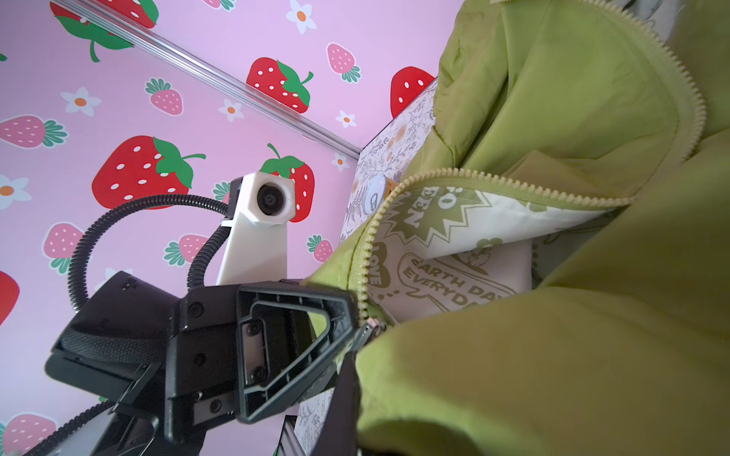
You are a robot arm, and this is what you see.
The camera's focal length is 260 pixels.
From the lens, the point at (x=212, y=194) is about 653 mm away.
Of the point at (x=156, y=66) and the point at (x=278, y=377), the one with the larger depth is the point at (x=156, y=66).
The point at (x=362, y=429) lies at roughly 60 mm from the camera.
